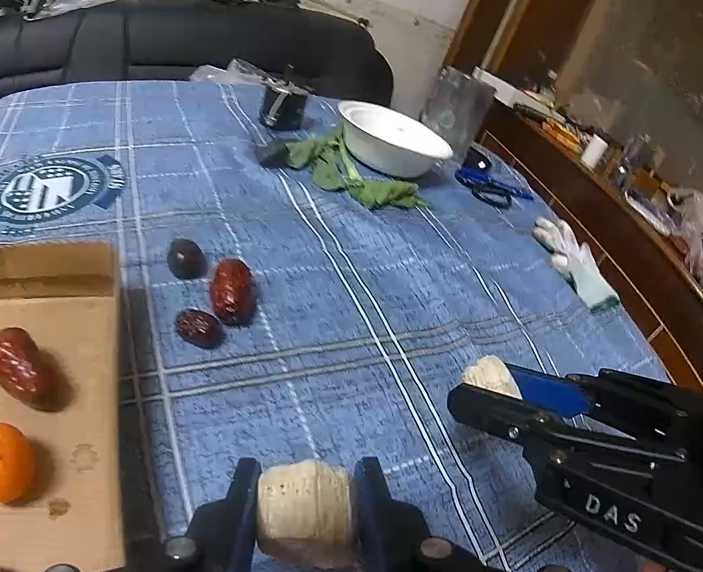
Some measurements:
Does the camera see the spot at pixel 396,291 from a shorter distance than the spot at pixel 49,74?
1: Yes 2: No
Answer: 1: Yes
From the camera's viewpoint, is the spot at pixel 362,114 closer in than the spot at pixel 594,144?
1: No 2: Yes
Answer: 2: Yes
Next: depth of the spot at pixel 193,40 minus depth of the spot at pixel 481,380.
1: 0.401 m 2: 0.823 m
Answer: 2: 0.823 m
